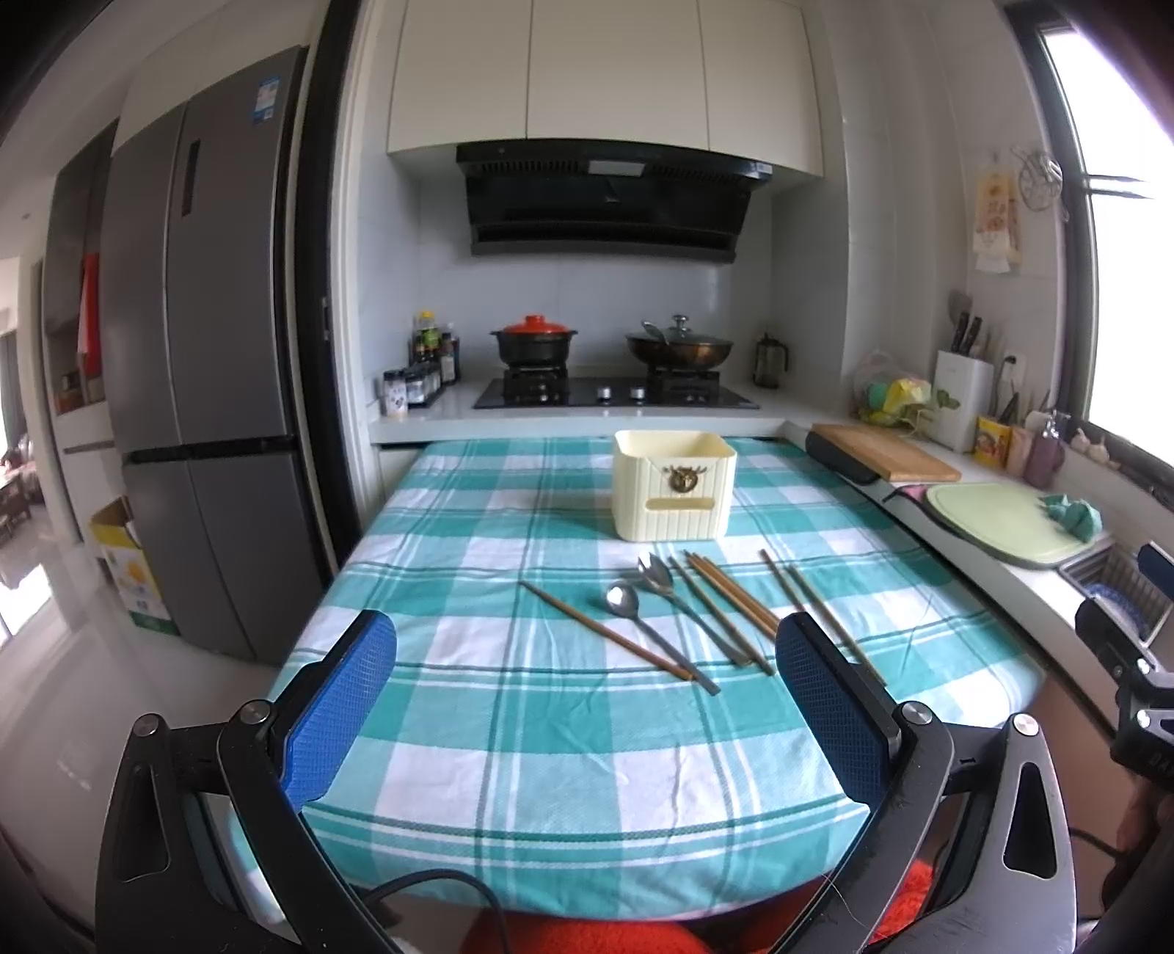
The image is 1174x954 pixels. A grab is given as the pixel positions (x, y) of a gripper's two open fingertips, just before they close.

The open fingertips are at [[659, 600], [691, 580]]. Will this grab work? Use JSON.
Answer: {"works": false, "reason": "misses"}

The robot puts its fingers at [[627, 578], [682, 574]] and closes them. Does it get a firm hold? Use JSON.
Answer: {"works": true}

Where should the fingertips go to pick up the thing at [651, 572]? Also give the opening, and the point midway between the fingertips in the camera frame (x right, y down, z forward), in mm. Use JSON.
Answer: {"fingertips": [[633, 578], [677, 575]], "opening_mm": 54, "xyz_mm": [86, 108, 530]}

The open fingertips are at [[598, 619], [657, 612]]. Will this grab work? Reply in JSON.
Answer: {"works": false, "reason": "misses"}

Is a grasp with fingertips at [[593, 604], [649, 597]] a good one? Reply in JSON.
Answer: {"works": true}

